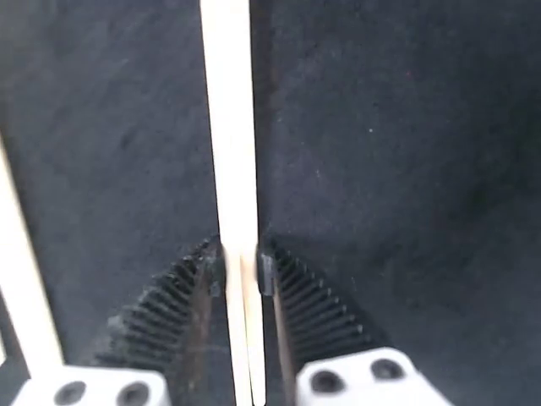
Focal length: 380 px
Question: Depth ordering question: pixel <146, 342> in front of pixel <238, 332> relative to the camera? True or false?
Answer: True

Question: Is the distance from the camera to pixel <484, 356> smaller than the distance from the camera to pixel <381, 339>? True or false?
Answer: False

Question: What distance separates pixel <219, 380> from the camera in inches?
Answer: 5.8 inches

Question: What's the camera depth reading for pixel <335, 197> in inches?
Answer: 4.9 inches

